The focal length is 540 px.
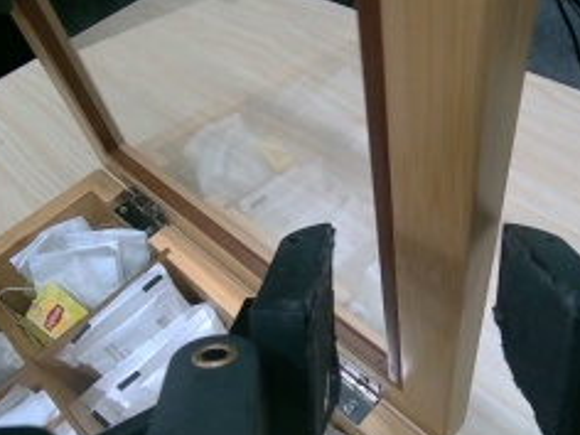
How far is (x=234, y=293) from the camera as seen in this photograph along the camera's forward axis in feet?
0.761

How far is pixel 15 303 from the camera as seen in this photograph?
29.3 centimetres

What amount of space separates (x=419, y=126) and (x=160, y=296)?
19.7 cm

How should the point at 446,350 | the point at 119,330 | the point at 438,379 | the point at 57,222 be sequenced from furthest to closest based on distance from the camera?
the point at 57,222 → the point at 119,330 → the point at 438,379 → the point at 446,350

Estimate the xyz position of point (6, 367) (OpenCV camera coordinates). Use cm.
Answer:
(-12.5, 6.7, 25.8)

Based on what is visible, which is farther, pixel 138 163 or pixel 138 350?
pixel 138 163

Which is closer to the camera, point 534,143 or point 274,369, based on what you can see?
point 274,369

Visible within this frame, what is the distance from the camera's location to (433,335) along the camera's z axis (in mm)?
122

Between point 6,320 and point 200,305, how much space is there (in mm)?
85

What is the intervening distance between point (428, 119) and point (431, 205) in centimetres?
1.6

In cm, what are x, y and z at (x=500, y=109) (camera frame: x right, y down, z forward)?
(3.0, -1.6, 7.4)

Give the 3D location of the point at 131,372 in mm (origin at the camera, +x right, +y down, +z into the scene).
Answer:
(-65, 65, 232)

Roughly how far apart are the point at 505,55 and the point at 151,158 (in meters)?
0.222

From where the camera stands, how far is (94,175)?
0.301m

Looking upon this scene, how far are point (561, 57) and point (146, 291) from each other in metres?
1.401

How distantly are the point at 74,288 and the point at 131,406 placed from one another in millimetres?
71

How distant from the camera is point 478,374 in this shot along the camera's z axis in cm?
25.8

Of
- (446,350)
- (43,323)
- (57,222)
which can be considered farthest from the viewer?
(57,222)

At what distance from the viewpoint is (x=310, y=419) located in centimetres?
7.4

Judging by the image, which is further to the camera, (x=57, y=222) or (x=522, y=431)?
(x=57, y=222)

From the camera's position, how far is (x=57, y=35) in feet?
0.841

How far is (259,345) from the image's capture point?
7.3 centimetres

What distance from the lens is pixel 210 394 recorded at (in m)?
0.063
